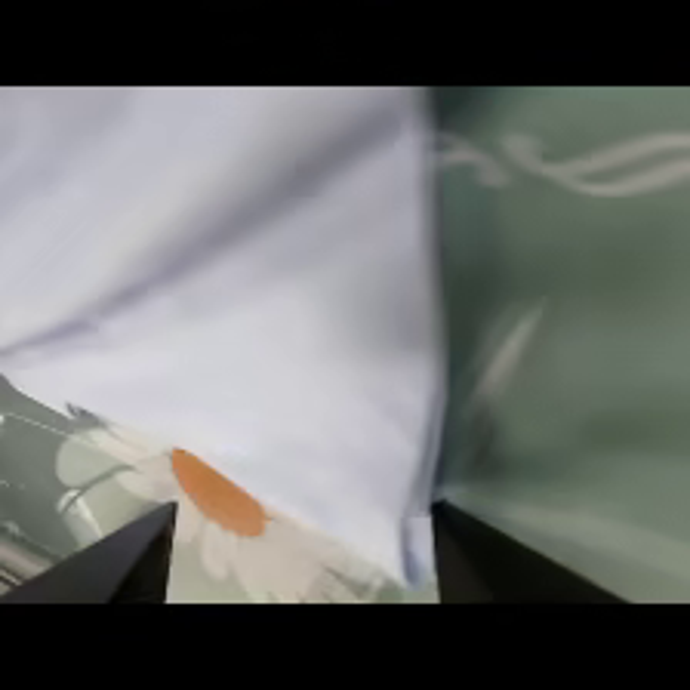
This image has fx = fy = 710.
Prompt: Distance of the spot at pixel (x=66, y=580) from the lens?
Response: I'd estimate 0.140 metres.

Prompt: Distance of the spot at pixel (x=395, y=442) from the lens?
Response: I'd estimate 0.162 metres.

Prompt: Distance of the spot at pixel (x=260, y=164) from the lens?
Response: I'd estimate 0.132 metres.

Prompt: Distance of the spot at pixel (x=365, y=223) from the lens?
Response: I'd estimate 0.128 metres.

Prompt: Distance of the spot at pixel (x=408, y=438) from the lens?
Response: I'd estimate 0.159 metres.

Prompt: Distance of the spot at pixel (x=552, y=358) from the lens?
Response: I'd estimate 0.123 metres.

